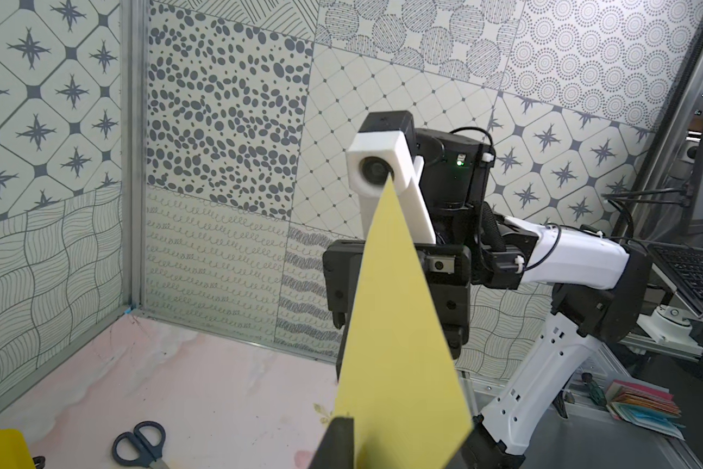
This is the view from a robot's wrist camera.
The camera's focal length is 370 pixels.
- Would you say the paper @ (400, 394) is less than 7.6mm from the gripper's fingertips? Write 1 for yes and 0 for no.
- 0
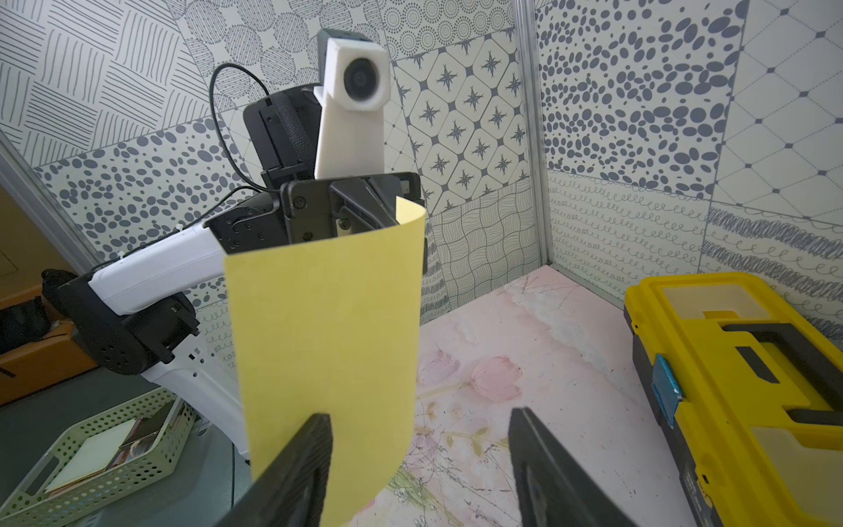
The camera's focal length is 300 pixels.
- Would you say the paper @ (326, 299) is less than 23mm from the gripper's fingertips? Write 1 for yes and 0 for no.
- 0
